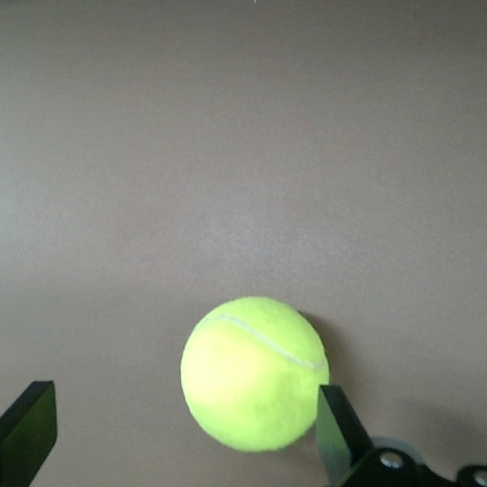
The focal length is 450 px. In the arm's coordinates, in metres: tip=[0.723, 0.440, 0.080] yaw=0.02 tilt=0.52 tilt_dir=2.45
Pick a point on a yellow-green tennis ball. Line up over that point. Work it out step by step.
Yellow-green tennis ball: pixel (254, 360)
Spot straight below the gripper: (216, 387)
Gap right in the picture ~ 0.016 m
Gap up in the picture ~ 0.011 m
Picture right, in the arm's axes = (cos(yaw), sin(yaw)) = (cos(0.02), sin(0.02)) = (1.000, 0.020)
Picture up, in the arm's axes = (-sin(yaw), cos(yaw)) = (-0.020, 1.000)
Move = gap right * picture right + gap up * picture up = 0.016 * (1.000, 0.020) + 0.011 * (-0.020, 1.000) = (0.016, 0.011) m
Goal = tip + move = (0.723, 0.440) + (0.016, 0.011) = (0.739, 0.451) m
Distance to move = sqrt(0.016**2 + 0.011**2) = 0.019 m
Lined up before the move (within 0.02 m)? 0.019 < 0.02, so yes
